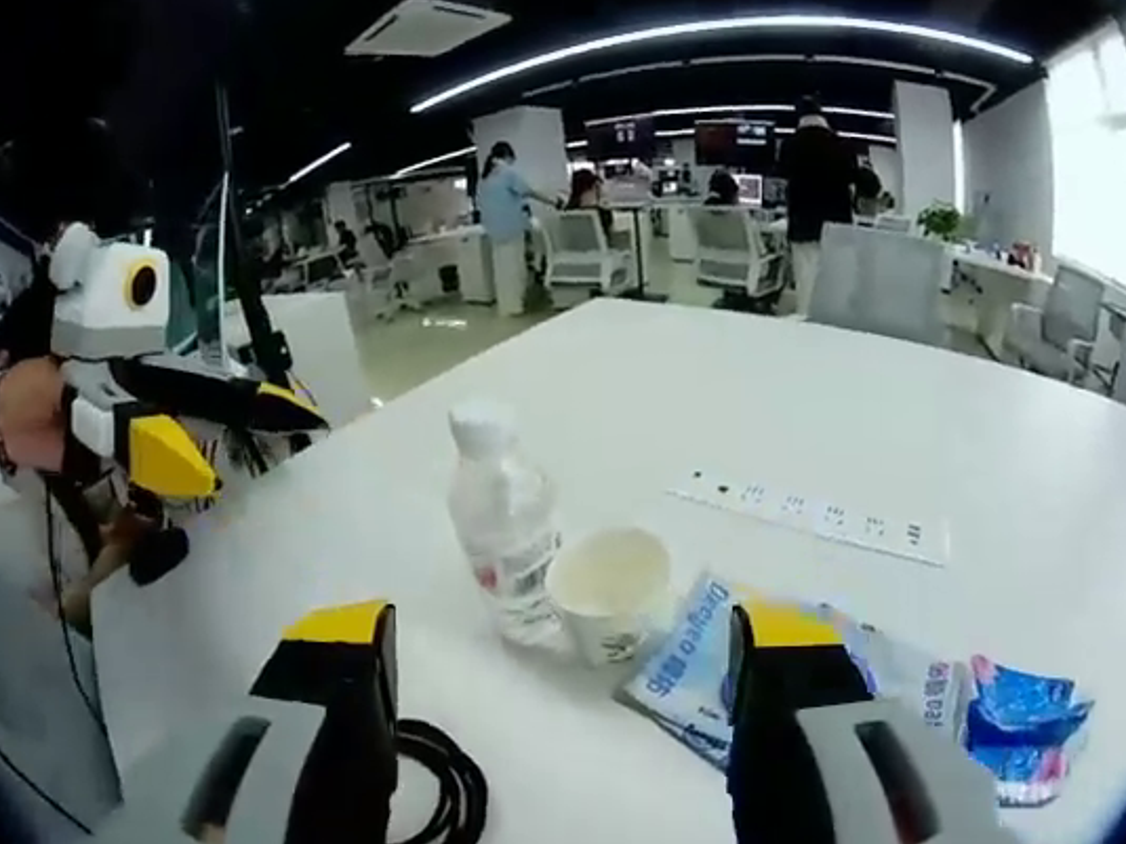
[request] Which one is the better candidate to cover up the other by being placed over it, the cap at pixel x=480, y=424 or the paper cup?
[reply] the paper cup
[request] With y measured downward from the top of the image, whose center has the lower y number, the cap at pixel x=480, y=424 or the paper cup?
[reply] the cap
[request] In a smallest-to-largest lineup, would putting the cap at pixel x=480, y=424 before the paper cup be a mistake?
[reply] no
